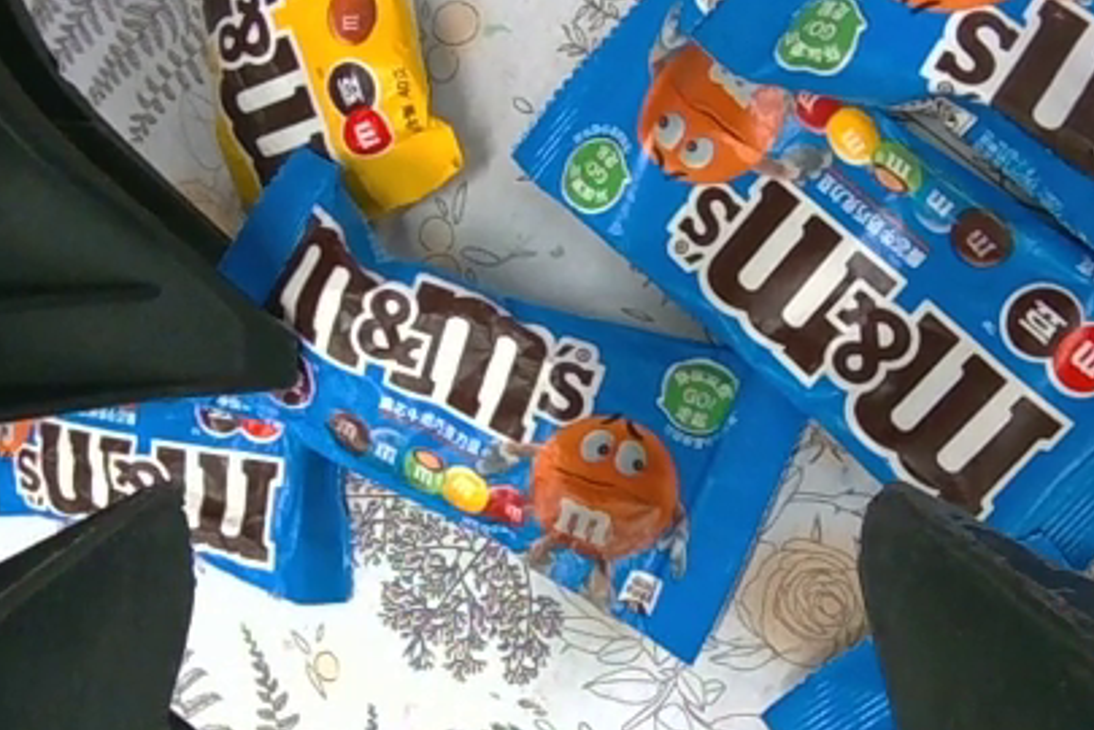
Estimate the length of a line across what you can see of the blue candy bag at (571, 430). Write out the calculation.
Real size ≈ 13.4 cm
Endpoints: (236, 239), (755, 535)
Size in the image = √((755 - 236)² + (535 - 239)²) = 597 px
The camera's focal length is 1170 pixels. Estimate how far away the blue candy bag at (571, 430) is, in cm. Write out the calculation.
Depth = focal length × real size / size in the image = 1170 × 13.4 / 597 = 26.3 cm
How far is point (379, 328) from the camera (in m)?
0.250
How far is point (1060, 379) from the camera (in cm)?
20.7
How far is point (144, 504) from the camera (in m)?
0.134
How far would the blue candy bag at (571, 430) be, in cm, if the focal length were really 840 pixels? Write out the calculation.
Depth = focal length × real size / size in the image = 840 × 13.4 / 597 = 18.9 cm
